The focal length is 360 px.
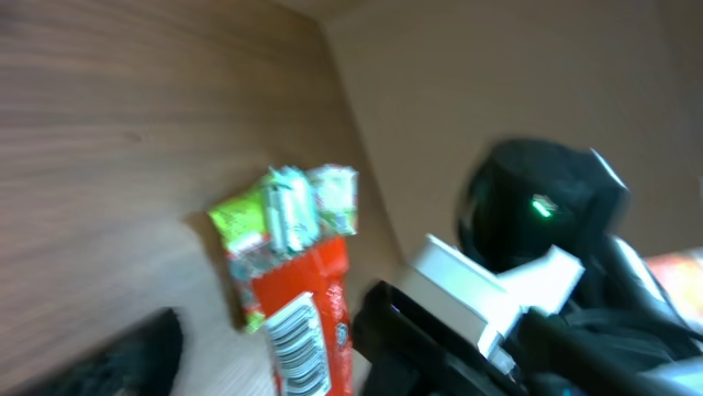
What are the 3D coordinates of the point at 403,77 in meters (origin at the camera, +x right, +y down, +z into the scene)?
(0.126, -0.297, 0.868)

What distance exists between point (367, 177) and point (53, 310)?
697 mm

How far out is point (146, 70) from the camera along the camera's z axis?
400 mm

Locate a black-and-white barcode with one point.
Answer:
[299, 354]

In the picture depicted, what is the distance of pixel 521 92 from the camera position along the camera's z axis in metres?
0.800

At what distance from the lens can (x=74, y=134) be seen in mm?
315

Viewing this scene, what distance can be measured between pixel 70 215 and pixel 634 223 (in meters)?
1.012

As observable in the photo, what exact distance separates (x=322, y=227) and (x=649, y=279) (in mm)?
447

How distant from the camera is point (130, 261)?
0.330 meters

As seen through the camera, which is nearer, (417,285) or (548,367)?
(548,367)

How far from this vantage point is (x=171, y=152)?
1.321 feet

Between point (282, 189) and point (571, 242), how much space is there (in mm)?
360

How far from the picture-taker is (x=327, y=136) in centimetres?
75.8

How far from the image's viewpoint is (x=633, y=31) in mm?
717

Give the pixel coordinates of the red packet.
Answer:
(309,320)

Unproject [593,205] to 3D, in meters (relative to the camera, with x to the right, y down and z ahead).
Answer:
(0.121, 0.003, 0.176)

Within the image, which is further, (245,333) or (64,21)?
(245,333)

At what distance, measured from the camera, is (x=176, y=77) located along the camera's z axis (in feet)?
1.433

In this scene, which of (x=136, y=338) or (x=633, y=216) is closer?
(x=136, y=338)
